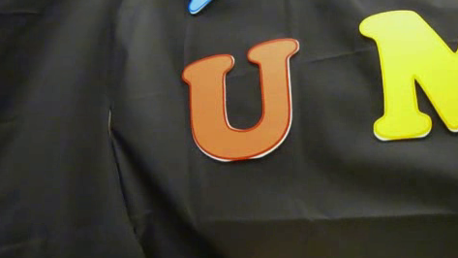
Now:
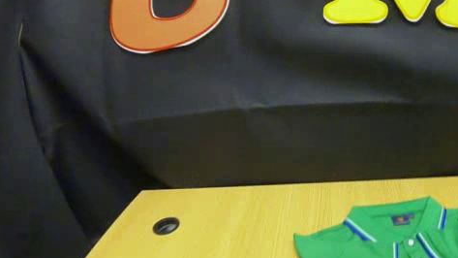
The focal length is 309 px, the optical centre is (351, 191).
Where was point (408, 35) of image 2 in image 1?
[452, 145]
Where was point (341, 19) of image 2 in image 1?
[390, 136]
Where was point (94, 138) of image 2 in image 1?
[179, 227]
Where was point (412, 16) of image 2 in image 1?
[455, 125]
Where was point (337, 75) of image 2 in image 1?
[391, 188]
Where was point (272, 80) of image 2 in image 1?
[334, 193]
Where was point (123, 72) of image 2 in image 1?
[205, 174]
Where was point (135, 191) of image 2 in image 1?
out of view
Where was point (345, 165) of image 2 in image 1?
out of view
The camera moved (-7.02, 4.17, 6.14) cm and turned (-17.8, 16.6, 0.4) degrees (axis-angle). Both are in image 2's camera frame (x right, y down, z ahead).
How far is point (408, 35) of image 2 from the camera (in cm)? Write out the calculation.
Same point in image 1: (452, 145)
Lens distortion: too large to triangulate
Estimated depth ≈ 48.4 cm
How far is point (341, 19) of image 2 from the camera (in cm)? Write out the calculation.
Same point in image 1: (390, 136)
Lens distortion: too large to triangulate
Estimated depth ≈ 46.2 cm
